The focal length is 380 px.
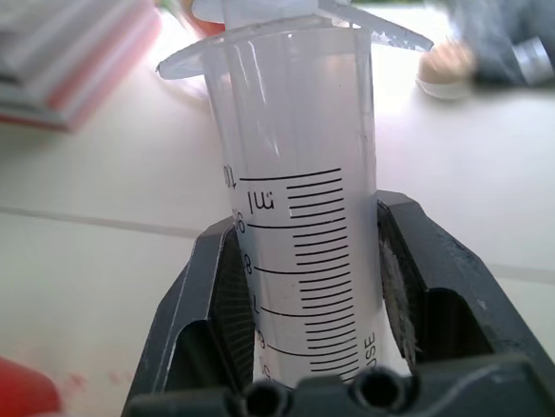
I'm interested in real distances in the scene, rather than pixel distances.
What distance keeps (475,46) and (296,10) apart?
33.3cm

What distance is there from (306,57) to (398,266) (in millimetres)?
44

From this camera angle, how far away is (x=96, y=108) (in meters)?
0.411

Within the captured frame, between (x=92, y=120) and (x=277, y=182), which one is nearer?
(x=277, y=182)

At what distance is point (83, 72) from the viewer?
17.36 inches

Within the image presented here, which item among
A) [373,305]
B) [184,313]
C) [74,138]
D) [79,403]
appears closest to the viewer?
[184,313]

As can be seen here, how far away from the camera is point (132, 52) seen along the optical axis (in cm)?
46.6

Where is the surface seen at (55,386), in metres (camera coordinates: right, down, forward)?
(-0.143, 0.115, 0.241)

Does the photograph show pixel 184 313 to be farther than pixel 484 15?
No

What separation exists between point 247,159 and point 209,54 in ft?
0.073

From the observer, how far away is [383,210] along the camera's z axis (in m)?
0.083

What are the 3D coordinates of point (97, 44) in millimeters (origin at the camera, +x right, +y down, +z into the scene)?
(-224, -204, 457)

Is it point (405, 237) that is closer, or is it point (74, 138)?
point (405, 237)

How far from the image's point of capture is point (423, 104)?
0.380 m

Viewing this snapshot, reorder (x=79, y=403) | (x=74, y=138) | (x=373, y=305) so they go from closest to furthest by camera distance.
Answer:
(x=373, y=305) < (x=79, y=403) < (x=74, y=138)

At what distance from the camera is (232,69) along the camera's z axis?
0.074 metres

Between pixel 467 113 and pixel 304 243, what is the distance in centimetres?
35.9

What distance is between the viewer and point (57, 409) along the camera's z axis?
0.235 m

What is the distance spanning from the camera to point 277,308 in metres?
0.087

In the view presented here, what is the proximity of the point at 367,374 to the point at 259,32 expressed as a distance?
63 mm

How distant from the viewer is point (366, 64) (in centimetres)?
7.7

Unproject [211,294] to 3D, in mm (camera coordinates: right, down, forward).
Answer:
(-12, 16, 69)

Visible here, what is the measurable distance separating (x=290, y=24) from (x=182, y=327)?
0.190ft
